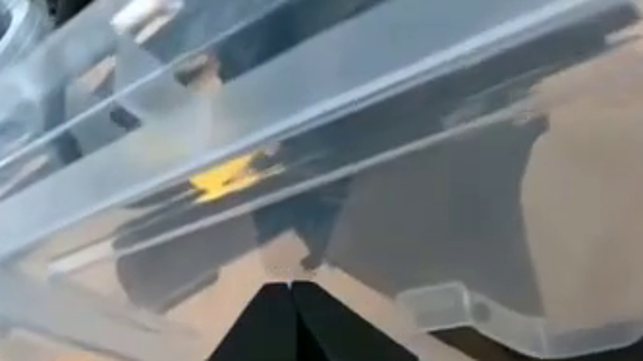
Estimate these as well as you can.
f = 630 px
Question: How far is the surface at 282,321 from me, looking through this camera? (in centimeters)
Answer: About 8.5 cm.

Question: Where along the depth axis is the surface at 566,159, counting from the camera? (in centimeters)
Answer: Depth: 26.9 cm.

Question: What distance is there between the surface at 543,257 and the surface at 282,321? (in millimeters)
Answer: I'd say 184 mm.

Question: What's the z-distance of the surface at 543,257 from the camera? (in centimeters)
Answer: I'd say 24.7 cm.

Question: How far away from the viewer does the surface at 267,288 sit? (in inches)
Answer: Depth: 3.9 in.

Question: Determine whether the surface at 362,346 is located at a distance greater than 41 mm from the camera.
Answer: yes

